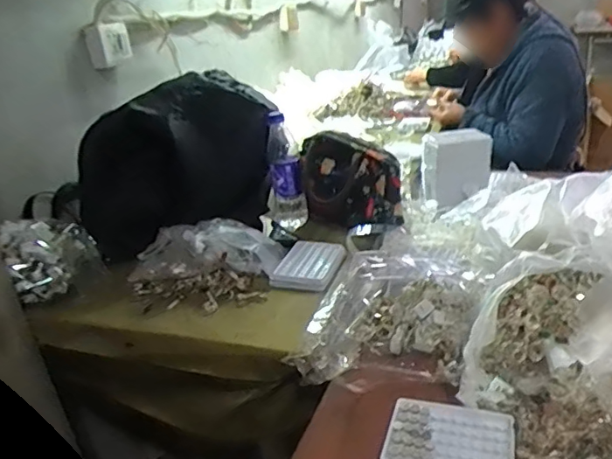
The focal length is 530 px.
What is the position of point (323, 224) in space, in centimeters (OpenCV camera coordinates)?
(3.6, -1.1, 108.3)

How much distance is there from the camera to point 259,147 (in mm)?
1081

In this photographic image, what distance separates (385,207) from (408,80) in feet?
5.78

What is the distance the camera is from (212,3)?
183.6 centimetres

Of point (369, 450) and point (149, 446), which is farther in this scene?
point (149, 446)

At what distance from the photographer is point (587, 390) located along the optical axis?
55.1 centimetres

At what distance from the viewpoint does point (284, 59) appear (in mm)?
2283

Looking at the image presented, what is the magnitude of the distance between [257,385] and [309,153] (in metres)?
0.50

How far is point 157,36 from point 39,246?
0.82 metres

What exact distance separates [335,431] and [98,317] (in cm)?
44.9

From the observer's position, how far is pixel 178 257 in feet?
3.19

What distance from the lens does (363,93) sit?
1.98 m

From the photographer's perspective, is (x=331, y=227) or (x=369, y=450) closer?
(x=369, y=450)

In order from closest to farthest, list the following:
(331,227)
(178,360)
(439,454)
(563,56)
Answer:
(439,454), (178,360), (331,227), (563,56)

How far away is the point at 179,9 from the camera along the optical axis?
170.8 cm

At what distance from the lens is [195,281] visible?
0.92 metres

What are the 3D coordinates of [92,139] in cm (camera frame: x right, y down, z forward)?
(-45.4, -19.3, 118.3)

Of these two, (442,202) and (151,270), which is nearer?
(151,270)

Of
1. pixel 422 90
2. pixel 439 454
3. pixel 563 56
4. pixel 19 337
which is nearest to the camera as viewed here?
pixel 439 454

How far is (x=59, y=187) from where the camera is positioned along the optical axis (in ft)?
4.05

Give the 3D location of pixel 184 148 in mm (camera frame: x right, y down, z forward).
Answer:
(-242, -164, 1099)

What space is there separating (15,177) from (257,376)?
2.686ft

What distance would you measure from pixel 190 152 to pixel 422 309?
594 mm
